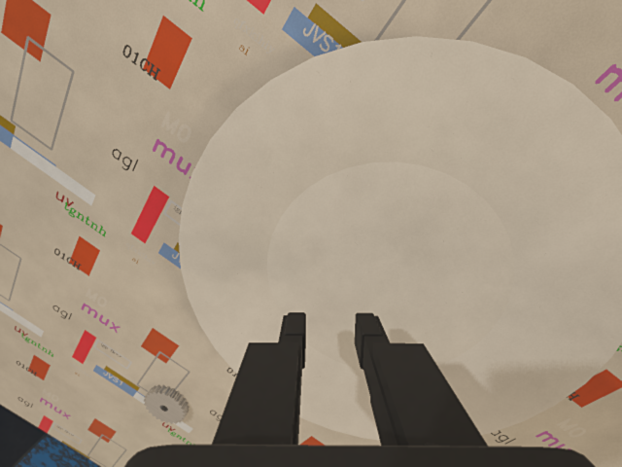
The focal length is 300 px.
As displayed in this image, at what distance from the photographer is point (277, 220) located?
19.1 centimetres

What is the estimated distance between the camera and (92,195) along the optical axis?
0.215 metres

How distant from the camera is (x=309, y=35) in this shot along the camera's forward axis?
15.3 centimetres

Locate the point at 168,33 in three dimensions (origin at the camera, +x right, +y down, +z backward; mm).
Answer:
(-77, -108, -165)

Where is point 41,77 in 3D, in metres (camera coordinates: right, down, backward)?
(-0.167, -0.096, -0.188)

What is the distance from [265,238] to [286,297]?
4.6cm

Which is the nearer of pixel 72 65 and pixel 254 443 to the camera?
pixel 254 443

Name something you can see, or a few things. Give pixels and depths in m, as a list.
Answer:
- plate (414,225): 0.177 m
- gear (166,404): 0.280 m

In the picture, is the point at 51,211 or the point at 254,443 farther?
the point at 51,211

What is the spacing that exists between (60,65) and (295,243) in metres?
0.178

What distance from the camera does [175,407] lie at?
0.279 m

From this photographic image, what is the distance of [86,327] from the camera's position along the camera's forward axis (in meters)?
0.271

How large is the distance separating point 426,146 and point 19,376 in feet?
1.462

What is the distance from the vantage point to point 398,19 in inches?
5.68

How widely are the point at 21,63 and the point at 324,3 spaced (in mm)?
189

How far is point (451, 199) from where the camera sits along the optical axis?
0.550 ft

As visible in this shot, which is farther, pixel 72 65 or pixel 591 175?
pixel 72 65

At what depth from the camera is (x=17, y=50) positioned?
0.184 m
